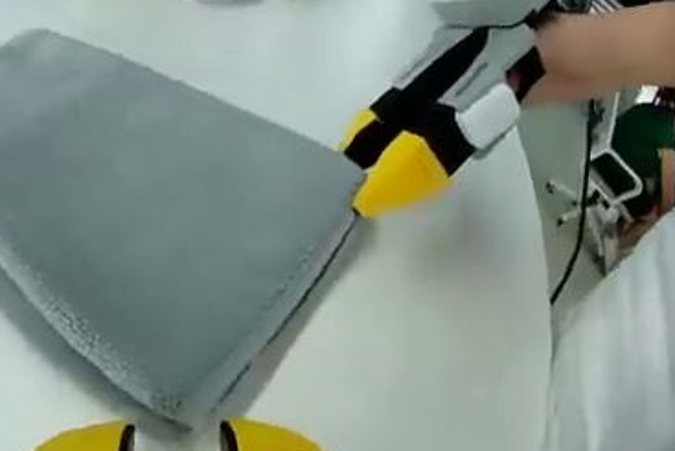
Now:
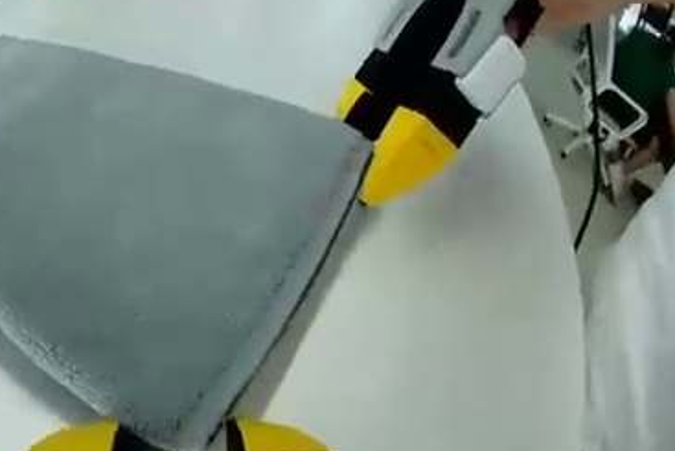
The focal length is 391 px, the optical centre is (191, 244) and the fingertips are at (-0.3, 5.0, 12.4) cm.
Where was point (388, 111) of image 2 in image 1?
[393, 134]
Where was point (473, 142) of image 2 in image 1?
[468, 182]
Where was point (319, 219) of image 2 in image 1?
[320, 242]
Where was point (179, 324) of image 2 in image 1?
[195, 311]
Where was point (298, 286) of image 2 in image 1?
[301, 292]
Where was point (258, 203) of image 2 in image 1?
[267, 222]
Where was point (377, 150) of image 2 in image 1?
[376, 167]
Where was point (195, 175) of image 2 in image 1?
[218, 186]
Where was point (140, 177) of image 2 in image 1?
[168, 181]
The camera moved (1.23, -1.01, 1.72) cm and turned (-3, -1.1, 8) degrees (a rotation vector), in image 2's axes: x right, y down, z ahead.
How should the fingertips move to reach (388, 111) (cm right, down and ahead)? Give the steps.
Same point in image 1: (393, 134)
Lens distortion: too large to triangulate
Depth by eye ≈ 16.9 cm
Right of the camera ≈ 9.9 cm
Down from the camera ≈ -6.7 cm
Offset = (right, down, depth) - fingertips = (9.9, -6.7, 16.9) - (-0.3, 5.0, 12.4) = (10.2, -11.7, 4.5) cm
Would closing now pinch that exact spot? no
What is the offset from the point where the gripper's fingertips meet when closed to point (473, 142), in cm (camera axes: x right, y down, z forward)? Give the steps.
Same point in image 1: (468, 182)
Lens distortion: too large to triangulate
Depth by eye ≈ 21.3 cm
Right of the camera ≈ 19.7 cm
Down from the camera ≈ -7.1 cm
Offset = (right, down, depth) - fingertips = (19.7, -7.1, 21.3) - (-0.3, 5.0, 12.4) = (20.0, -12.1, 8.9) cm
Would closing now pinch that exact spot? no
